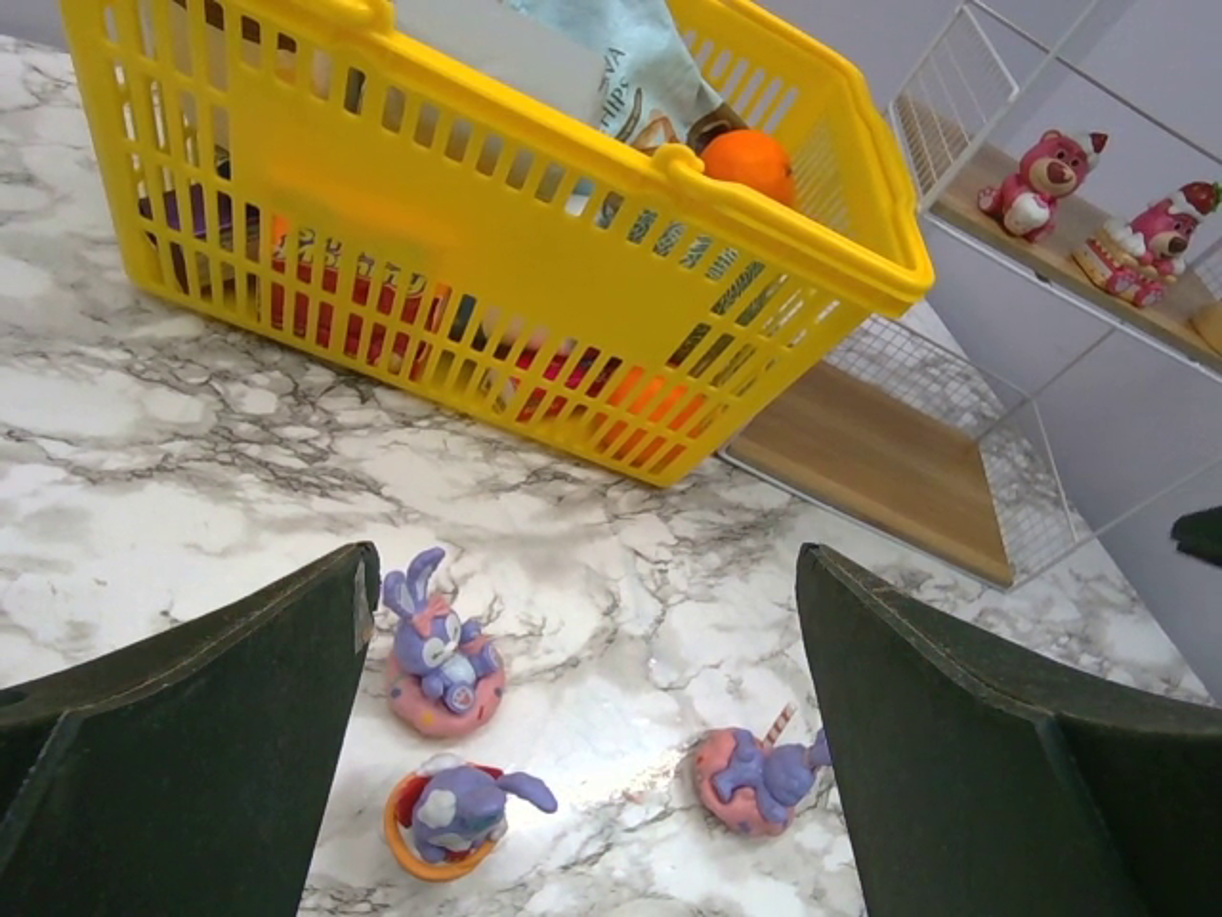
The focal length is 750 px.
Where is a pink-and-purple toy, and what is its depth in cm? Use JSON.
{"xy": [443, 667], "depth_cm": 37.1}
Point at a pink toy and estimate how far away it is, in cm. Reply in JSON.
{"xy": [1058, 163], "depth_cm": 43.2}
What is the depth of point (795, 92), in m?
0.590
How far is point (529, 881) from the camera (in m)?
0.356
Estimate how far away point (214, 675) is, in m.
0.090
